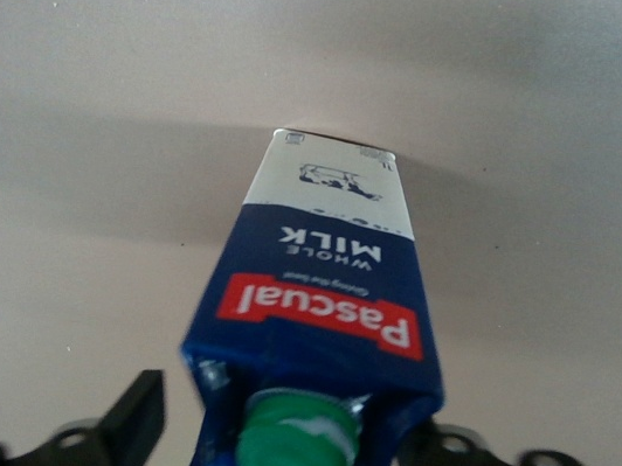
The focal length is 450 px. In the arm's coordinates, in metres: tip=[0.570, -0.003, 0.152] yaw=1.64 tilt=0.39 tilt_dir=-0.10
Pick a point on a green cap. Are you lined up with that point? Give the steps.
Green cap: pixel (292, 453)
Spot straight below the gripper: (304, 216)
Gap right in the picture ≈ 0.011 m, after correcting for the viewing angle (in raw pixels, the point is left of the landing spot)
Gap up in the picture ≈ 0.030 m, after correcting for the viewing angle (in raw pixels, the point is below the landing spot)
Picture right, in the arm's axes = (cos(yaw), sin(yaw)) = (cos(1.64), sin(1.64)) = (-0.069, 0.998)
Picture up, in the arm's axes = (-sin(yaw), cos(yaw)) = (-0.998, -0.069)
Move = gap right * picture right + gap up * picture up = 0.011 * (-0.069, 0.998) + 0.030 * (-0.998, -0.069) = (-0.031, 0.009) m
Goal = tip + move = (0.570, -0.003) + (-0.031, 0.009) = (0.539, 0.006) m
Distance to move = sqrt((-0.031)^2 + 0.009^2) = 0.032 m
Lined up (within 0.02 m)? 0.032 >= 0.02, so no
